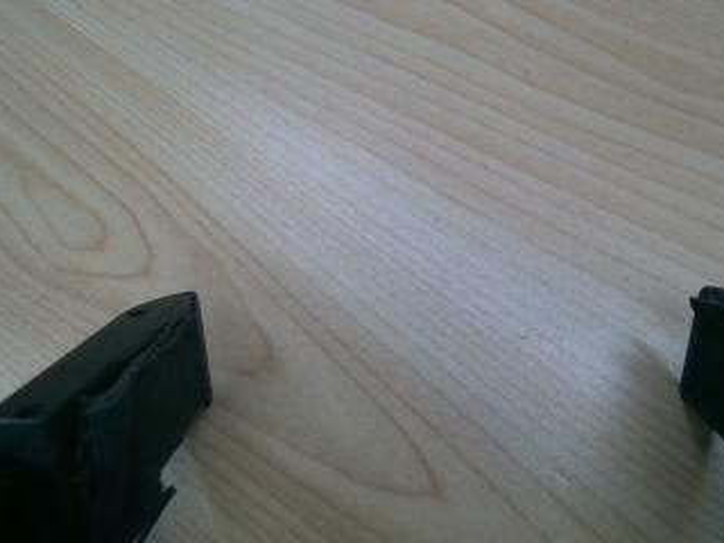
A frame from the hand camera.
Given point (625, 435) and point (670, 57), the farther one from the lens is point (670, 57).
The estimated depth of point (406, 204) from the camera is 11.6cm.
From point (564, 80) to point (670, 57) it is 3.3cm.
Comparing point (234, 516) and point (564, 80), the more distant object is point (564, 80).
